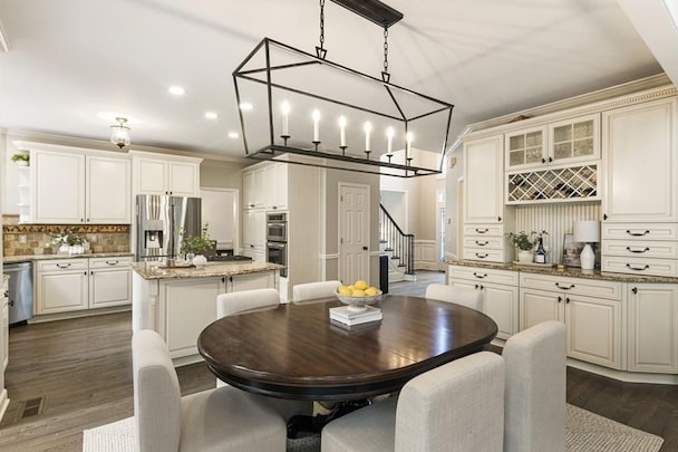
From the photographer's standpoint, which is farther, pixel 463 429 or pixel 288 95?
pixel 288 95

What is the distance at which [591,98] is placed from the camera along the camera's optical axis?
3.49 meters

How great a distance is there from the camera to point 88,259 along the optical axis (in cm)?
505

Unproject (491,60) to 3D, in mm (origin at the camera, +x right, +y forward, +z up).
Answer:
(1198, 2799, 1300)

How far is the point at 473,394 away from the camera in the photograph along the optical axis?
115 cm

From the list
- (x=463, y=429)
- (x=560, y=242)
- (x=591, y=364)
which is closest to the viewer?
(x=463, y=429)

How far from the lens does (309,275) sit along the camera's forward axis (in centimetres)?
577

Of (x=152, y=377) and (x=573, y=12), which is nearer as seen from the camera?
(x=152, y=377)

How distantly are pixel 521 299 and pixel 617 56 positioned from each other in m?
2.23

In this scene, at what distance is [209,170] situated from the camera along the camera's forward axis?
6.60m

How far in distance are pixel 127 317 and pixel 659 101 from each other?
646 centimetres

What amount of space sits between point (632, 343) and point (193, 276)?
12.5 feet

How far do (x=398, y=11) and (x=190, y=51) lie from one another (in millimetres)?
1576

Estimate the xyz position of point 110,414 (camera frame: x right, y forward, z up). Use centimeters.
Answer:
(-160, 249, -132)

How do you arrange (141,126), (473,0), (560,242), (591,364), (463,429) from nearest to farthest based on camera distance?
(463,429), (473,0), (591,364), (560,242), (141,126)

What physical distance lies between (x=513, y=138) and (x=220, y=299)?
341 centimetres

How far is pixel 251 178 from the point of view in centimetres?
665

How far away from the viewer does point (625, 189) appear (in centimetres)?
309

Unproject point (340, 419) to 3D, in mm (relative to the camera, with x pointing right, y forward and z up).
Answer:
(7, 1530, -829)

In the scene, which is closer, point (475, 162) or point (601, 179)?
point (601, 179)

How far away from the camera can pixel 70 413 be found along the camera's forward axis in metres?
2.49

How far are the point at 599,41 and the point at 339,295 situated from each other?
8.25 ft

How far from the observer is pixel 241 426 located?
147cm
